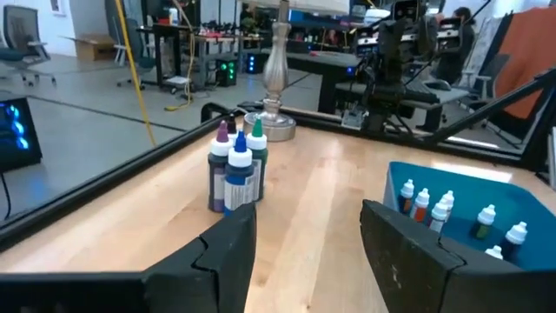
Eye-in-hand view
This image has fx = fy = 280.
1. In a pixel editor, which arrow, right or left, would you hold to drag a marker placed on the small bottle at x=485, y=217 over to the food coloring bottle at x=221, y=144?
left
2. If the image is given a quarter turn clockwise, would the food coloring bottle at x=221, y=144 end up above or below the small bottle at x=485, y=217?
above
